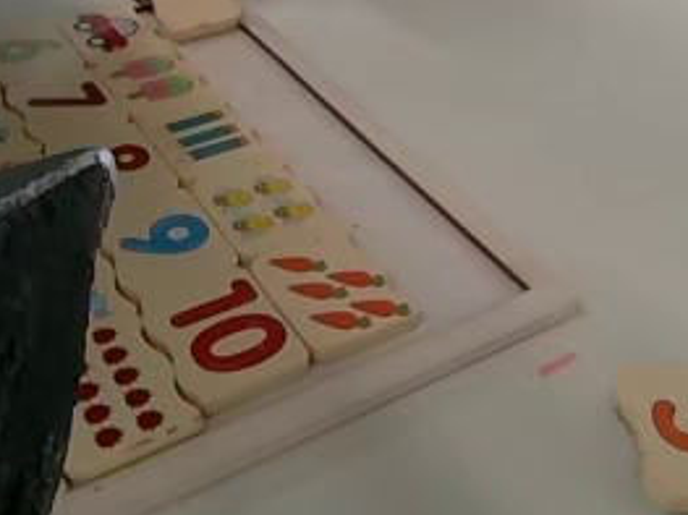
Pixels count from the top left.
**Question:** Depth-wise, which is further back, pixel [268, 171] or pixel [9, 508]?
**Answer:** Farther: pixel [268, 171]

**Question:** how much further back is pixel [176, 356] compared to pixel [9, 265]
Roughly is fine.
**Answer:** 15 cm.

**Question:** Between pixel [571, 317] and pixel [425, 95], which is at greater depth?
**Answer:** Farther: pixel [425, 95]

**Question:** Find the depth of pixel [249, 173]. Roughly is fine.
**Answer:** The depth is 28 cm.

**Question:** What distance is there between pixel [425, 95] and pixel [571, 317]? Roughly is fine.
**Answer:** 10 cm

